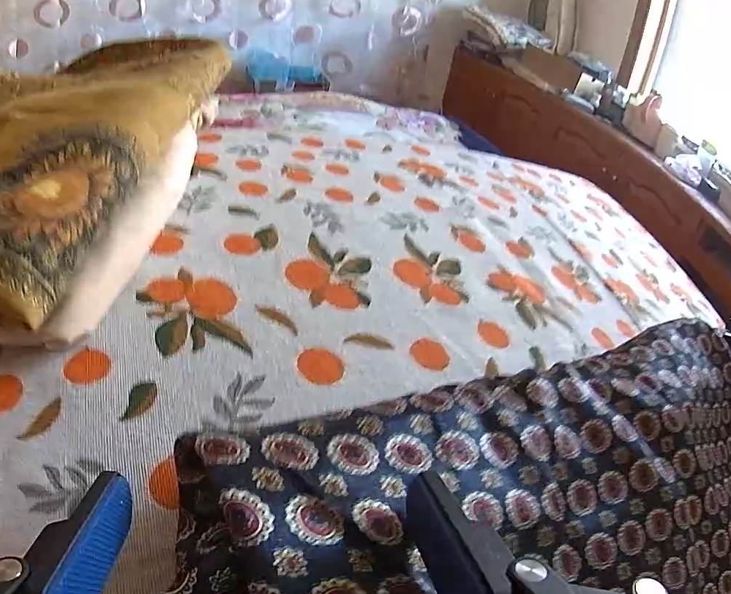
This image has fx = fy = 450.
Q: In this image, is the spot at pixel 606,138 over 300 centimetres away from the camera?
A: nope
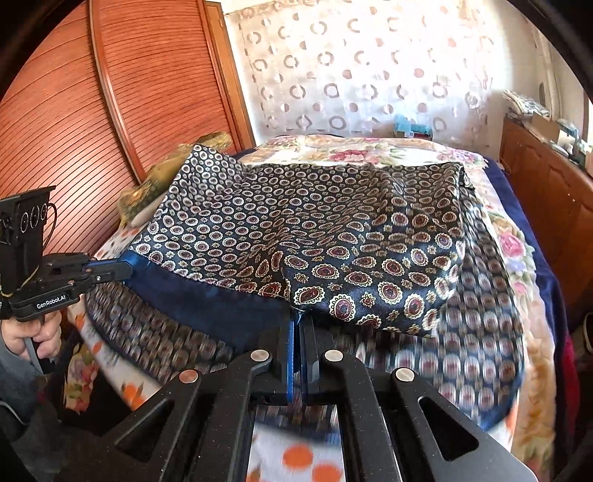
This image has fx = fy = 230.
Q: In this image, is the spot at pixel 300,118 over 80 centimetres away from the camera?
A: yep
